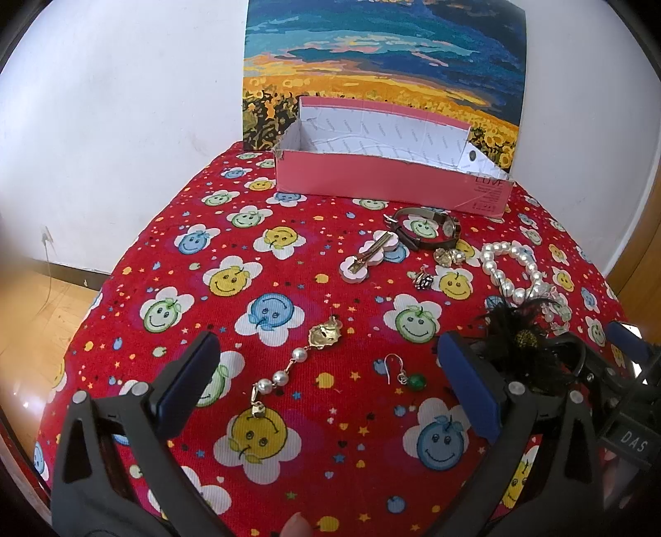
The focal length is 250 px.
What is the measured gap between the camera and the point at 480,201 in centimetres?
24.6

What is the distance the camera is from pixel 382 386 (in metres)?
0.12

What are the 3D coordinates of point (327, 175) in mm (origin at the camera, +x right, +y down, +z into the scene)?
(1, -87, 240)

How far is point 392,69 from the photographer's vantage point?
298mm

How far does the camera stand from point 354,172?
235mm

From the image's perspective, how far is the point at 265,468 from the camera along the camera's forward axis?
83 mm

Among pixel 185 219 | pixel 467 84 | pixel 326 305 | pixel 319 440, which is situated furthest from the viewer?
pixel 467 84

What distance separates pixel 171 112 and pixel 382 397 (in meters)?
0.57

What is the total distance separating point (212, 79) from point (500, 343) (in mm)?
538

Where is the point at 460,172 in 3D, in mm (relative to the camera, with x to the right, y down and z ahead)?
(138, -93, 224)

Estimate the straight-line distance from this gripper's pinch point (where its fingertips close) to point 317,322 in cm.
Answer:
1.5

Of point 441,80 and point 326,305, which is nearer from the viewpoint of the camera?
point 326,305

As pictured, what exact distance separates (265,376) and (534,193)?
654mm

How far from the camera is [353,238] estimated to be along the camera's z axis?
0.21 meters

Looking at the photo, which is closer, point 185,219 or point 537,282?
point 537,282

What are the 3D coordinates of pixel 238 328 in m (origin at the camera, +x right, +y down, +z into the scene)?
(-0.051, 0.038, 0.139)

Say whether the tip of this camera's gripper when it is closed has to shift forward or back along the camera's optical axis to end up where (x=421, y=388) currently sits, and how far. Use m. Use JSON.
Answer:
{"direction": "back", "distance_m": 0.019}

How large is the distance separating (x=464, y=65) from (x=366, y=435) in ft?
1.60

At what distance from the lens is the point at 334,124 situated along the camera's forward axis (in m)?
0.35

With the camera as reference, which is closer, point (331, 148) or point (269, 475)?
point (269, 475)

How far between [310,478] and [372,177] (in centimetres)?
24.3

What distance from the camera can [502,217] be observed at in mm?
267

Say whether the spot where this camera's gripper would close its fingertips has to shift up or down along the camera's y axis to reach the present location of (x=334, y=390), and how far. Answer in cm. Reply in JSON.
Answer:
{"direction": "down", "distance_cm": 2.8}

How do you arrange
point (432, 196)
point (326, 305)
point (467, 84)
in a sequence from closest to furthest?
point (326, 305) → point (432, 196) → point (467, 84)

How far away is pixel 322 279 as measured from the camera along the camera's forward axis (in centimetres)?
17.2

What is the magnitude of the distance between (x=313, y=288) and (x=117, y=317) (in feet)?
0.47

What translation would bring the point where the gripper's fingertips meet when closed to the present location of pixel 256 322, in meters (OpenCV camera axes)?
(-0.041, 0.000, 0.012)
